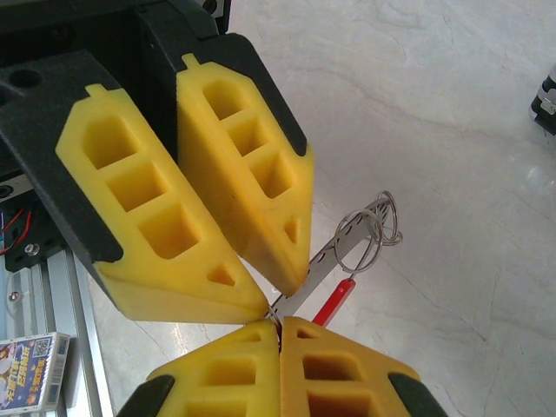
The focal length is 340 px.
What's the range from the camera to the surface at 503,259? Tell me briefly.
About 268 millimeters from the camera.

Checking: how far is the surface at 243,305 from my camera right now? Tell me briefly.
78 millimeters from the camera.

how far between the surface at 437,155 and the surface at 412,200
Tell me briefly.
About 55 millimeters.

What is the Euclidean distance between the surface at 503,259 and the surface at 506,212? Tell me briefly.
Looks like 43 millimeters.

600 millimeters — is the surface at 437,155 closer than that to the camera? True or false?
true

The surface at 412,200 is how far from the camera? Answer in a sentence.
That's 308 millimeters.

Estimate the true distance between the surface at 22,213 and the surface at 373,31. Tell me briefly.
466 millimeters

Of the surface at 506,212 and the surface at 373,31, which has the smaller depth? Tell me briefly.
The surface at 506,212, it seems.

